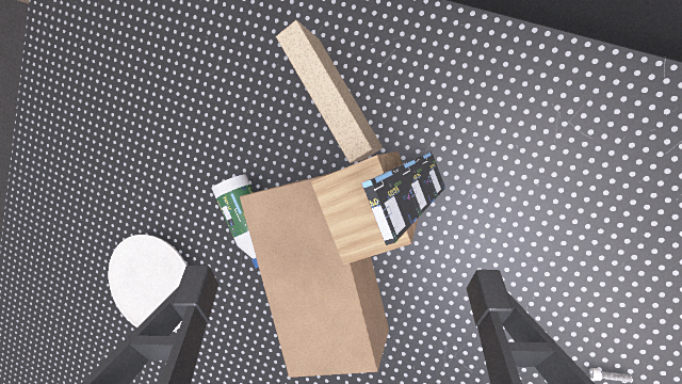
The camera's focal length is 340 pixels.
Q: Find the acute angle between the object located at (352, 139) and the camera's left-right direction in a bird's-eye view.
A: 58°.
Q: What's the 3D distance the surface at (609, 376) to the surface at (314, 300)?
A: 34.0 centimetres.
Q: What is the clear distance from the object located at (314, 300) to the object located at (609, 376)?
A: 23.2 centimetres.
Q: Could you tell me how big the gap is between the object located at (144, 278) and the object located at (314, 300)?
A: 16.6 centimetres.
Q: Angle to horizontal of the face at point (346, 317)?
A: 0°.
